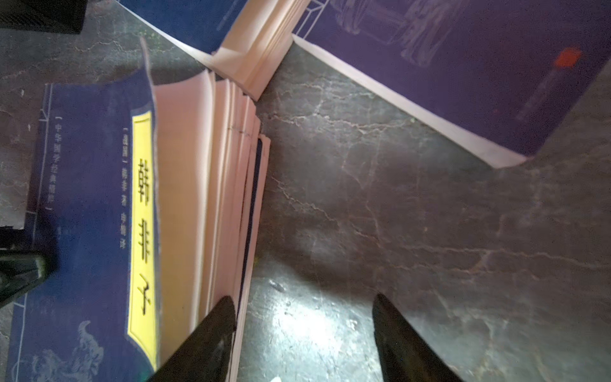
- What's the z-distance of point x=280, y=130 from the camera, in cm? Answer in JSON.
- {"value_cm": 13.7}
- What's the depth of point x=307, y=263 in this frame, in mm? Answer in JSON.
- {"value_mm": 130}
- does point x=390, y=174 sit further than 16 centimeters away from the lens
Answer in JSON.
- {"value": false}
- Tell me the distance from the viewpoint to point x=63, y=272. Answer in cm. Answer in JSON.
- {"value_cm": 12.7}
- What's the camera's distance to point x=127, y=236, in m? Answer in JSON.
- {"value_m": 0.103}
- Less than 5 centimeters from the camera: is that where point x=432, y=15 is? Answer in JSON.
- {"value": false}
